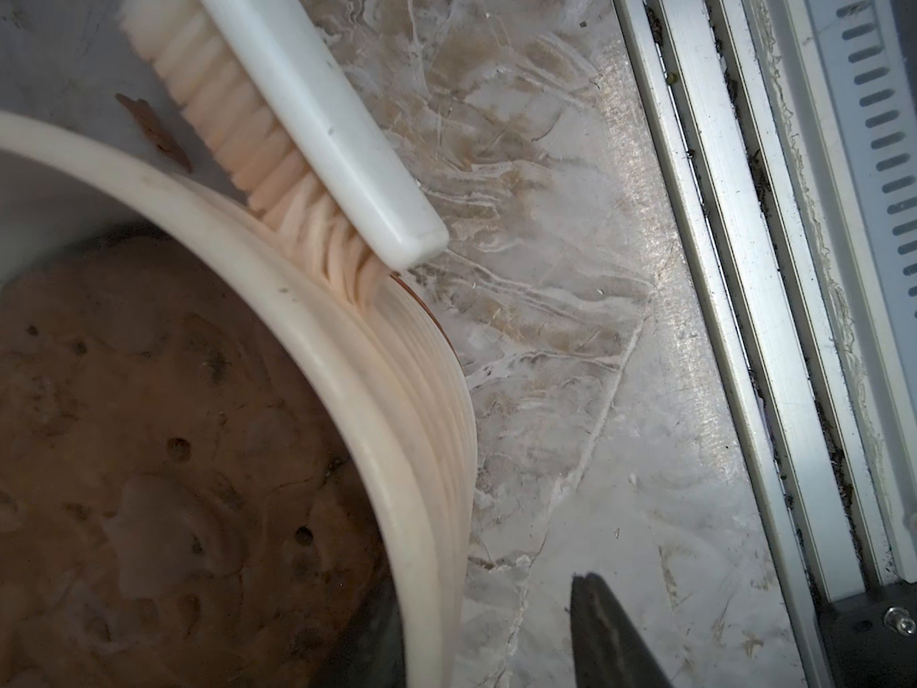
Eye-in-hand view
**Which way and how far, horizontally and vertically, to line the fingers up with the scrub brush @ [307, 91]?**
left: 3.7 centimeters / up: 8.9 centimeters

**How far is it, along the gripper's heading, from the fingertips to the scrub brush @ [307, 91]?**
3.7 centimeters

